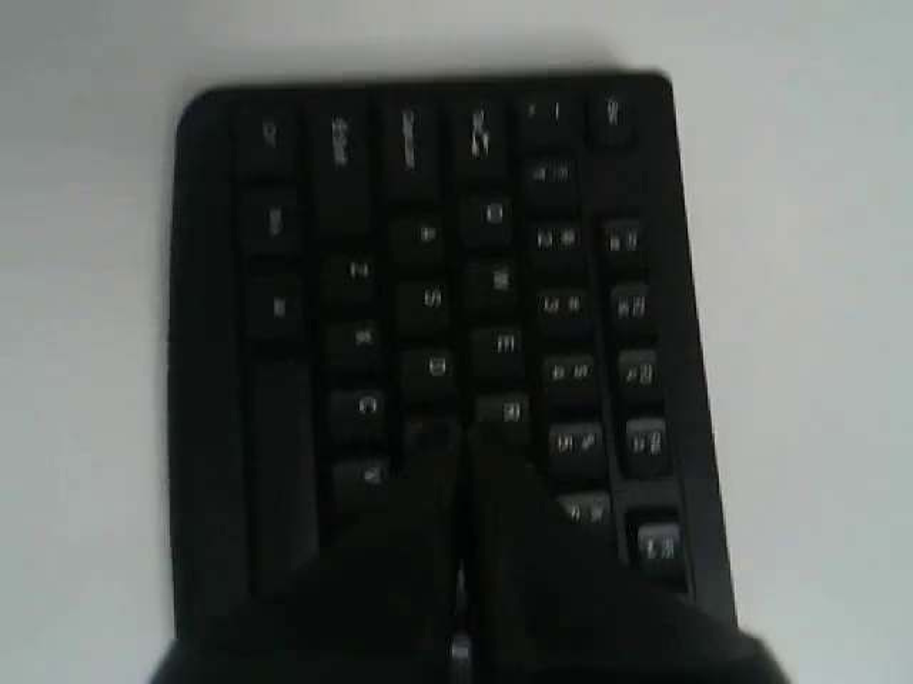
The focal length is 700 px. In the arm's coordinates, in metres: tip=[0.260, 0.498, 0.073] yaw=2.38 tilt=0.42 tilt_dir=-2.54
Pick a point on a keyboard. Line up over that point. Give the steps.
Keyboard: at (401, 252)
Spot straight below the gripper: (429, 444)
Error right in the picture ≈ -0.010 m
Error up in the picture ≈ 0.053 m
Picture right, in the arm's axes = (cos(yaw), sin(yaw)) = (cos(2.38), sin(2.38)) = (-0.724, 0.690)
Picture up, in the arm's axes = (-sin(yaw), cos(yaw)) = (-0.690, -0.724)
Move = error right · picture right + error up · picture up = -0.010 · (-0.724, 0.690) + 0.053 · (-0.690, -0.724) = (-0.029, -0.045) m
Goal = tip + move = (0.260, 0.498) + (-0.029, -0.045) = (0.231, 0.453) m
Length of the move = √((-0.029)² + (-0.045)²) = 0.054 m
Already lined up (within 0.02 m)? 0.054 ≥ 0.02, so no
